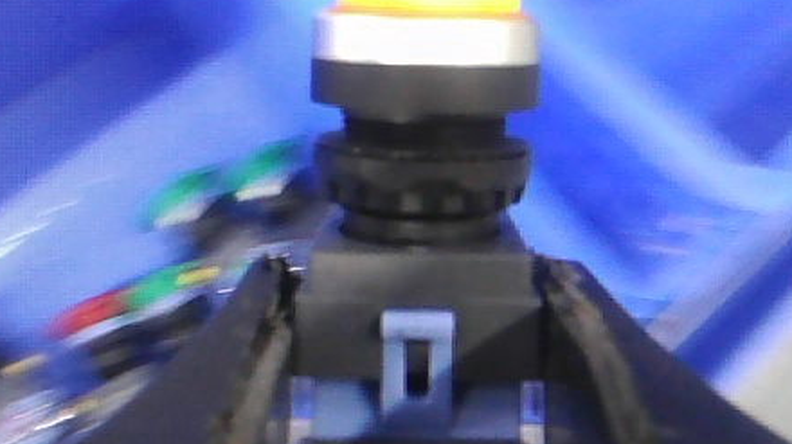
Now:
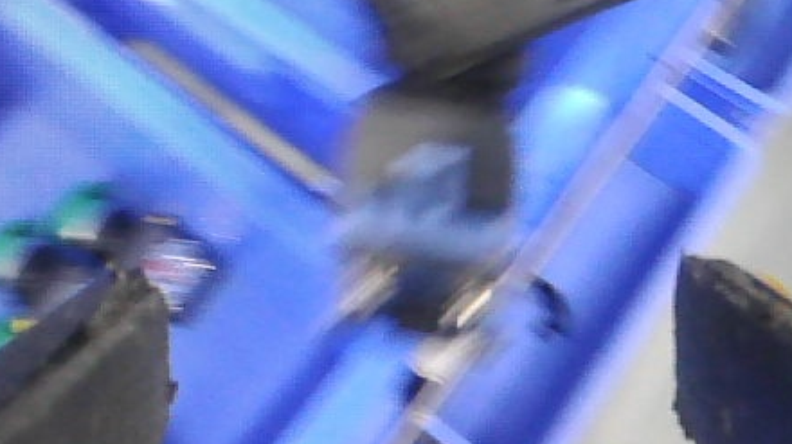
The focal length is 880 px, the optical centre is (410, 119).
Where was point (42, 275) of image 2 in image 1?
[222, 227]
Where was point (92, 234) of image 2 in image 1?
[271, 194]
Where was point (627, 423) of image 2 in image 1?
out of view
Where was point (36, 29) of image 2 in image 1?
out of view
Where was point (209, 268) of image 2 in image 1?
hidden
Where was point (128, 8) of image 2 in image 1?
out of view
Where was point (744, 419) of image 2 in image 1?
on the gripper
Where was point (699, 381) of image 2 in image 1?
on the gripper
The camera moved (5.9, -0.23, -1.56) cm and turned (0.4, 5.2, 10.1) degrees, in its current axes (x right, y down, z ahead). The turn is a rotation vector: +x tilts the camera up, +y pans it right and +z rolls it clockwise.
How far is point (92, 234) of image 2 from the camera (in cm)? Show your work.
Match in image 1: (271, 194)
Lens distortion: small
With the camera's turn undone = (271, 194) rotated by (-0.4, -5.2, -10.1) degrees = (204, 232)
Parallax in x = 204 - 92 = 112 px
Pixels from centre = 204 - 410 = -206 px
Depth = (focal length · move right - pixels from centre · move ahead) / parallax = (880 · 5.9 - (-206) · (-1.56)) / 112 = (5192 - 321.36) / 112 = 4870.64 / 112 = 43.5 cm
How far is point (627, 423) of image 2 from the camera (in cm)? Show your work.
Match in image 1: out of view, so can't triangulate
Depth ≈ 106.7 cm
